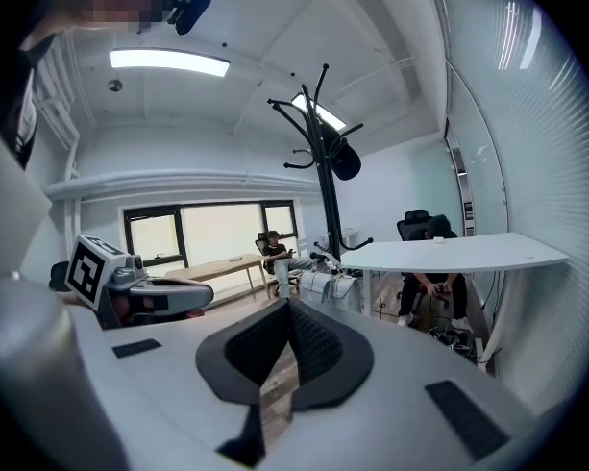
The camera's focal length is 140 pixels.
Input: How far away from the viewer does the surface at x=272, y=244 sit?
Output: 2.83 metres
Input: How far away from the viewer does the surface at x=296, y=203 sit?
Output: 3.58 metres
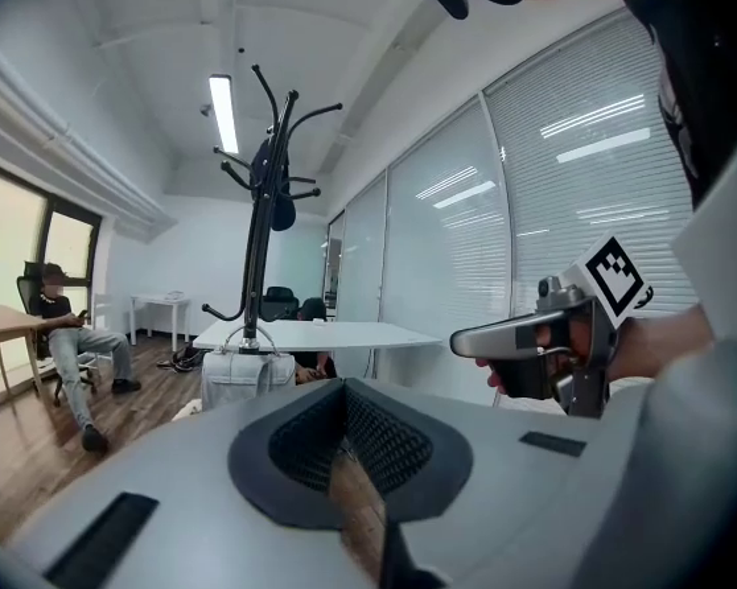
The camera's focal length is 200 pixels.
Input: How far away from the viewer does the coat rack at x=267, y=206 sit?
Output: 0.43 metres
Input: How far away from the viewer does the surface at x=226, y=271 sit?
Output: 2.85 metres
